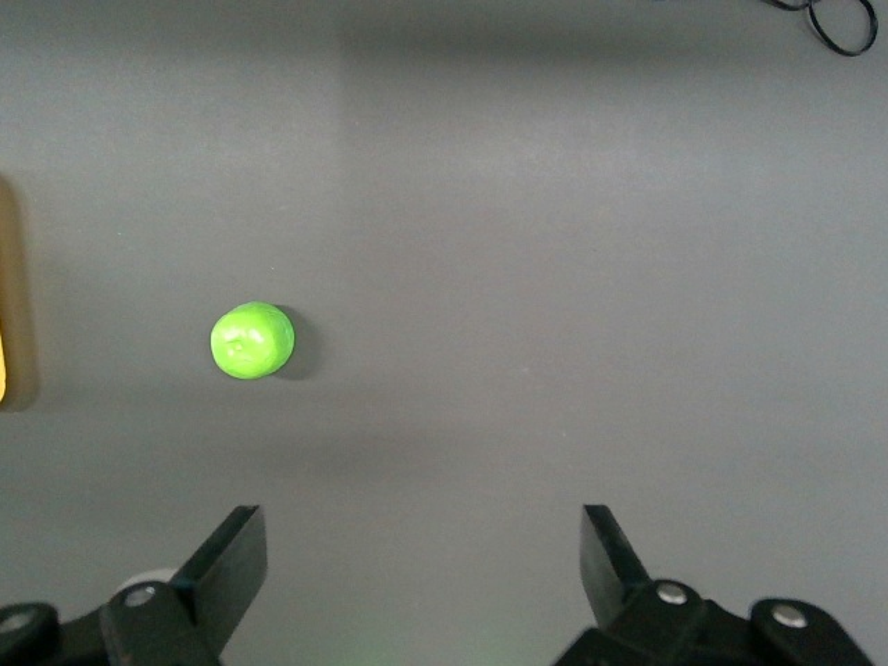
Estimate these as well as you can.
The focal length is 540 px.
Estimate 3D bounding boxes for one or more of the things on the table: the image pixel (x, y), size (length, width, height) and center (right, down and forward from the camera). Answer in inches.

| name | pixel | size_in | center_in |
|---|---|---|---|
| green apple | [253, 340] | [2.7, 2.7, 2.6] | [-7.4, 0.1, 21.6] |

